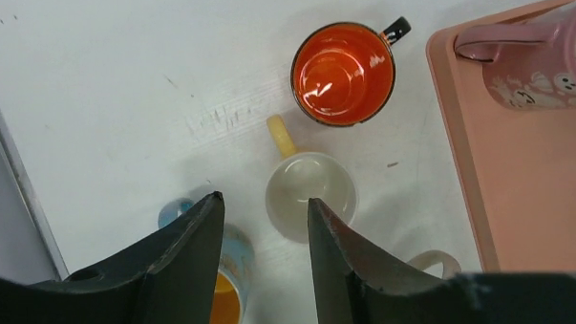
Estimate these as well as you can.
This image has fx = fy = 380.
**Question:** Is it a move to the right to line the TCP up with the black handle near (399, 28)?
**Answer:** Yep.

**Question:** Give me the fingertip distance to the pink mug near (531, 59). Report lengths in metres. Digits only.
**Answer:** 0.281

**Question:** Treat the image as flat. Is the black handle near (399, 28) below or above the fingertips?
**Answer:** Above.

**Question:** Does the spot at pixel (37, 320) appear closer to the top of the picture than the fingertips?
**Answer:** Nope.

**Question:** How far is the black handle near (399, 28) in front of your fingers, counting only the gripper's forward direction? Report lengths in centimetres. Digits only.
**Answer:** 21.4

